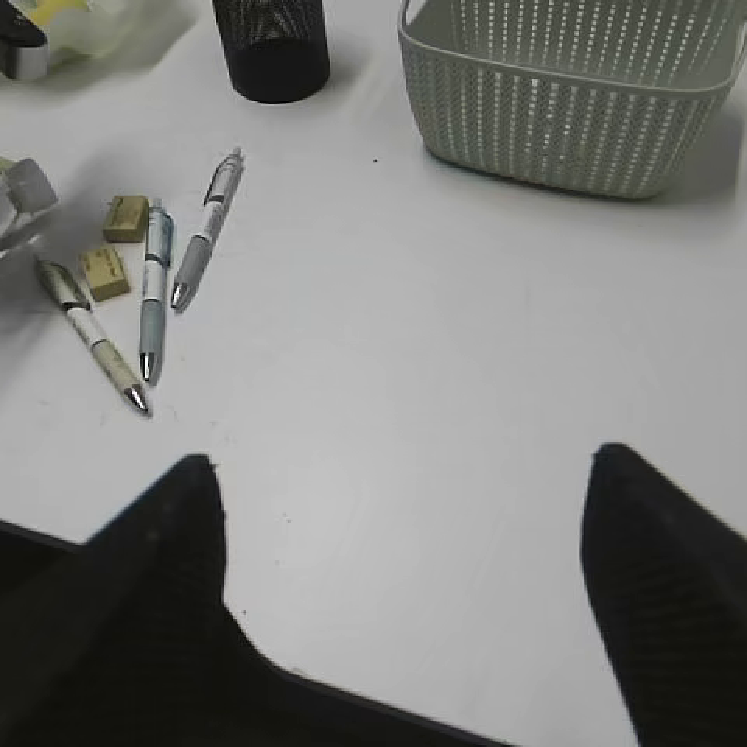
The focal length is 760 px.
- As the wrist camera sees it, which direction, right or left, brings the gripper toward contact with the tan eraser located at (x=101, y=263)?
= left
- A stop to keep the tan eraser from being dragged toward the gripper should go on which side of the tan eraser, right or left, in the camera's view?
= right
